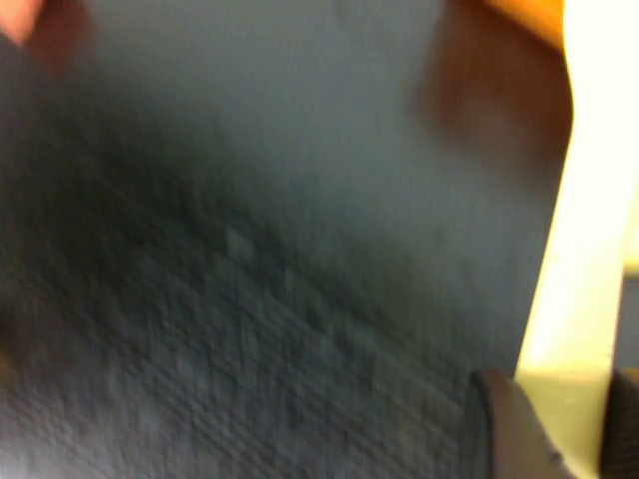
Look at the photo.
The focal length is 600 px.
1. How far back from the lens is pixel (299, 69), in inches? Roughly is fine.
11 inches
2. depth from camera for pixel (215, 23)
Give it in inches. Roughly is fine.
11 inches
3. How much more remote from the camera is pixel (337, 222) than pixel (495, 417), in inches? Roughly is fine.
7 inches
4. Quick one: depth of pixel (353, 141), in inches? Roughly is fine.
11 inches
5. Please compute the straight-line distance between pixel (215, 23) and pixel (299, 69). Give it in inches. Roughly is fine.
2 inches
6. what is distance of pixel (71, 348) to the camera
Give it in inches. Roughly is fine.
10 inches
